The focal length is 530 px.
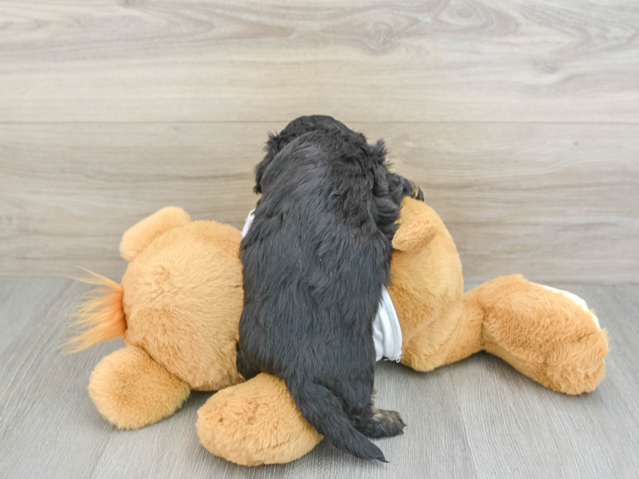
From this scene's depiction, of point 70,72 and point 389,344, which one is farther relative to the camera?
point 70,72

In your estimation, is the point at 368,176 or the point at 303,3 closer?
the point at 368,176

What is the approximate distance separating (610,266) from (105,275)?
958 mm

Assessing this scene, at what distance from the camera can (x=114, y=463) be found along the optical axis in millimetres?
629

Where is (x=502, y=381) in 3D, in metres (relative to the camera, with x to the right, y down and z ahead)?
(0.26, 0.20, 0.76)

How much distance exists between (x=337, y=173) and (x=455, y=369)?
0.36m

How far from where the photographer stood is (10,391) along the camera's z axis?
2.47 ft

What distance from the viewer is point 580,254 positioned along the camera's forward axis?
0.98 m

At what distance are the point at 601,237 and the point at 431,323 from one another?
45 cm

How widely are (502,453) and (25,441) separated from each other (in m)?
0.59

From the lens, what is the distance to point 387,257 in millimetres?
634

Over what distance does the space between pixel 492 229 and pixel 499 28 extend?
1.11 feet

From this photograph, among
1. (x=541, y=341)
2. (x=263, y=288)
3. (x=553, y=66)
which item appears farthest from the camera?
(x=553, y=66)

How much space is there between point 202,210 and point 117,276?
226 millimetres

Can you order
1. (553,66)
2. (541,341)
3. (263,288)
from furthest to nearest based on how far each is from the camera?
1. (553,66)
2. (541,341)
3. (263,288)

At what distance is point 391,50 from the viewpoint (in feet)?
2.76

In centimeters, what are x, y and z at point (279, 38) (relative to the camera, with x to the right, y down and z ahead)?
(-6, -32, 84)

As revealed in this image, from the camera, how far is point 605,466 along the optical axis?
620 millimetres

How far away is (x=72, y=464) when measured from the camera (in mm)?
630

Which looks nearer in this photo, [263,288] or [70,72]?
[263,288]

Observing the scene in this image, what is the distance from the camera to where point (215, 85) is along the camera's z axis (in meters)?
0.87

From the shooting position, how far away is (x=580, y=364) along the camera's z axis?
70 centimetres

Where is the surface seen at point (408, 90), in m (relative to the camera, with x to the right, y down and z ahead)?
(0.14, -0.24, 0.86)
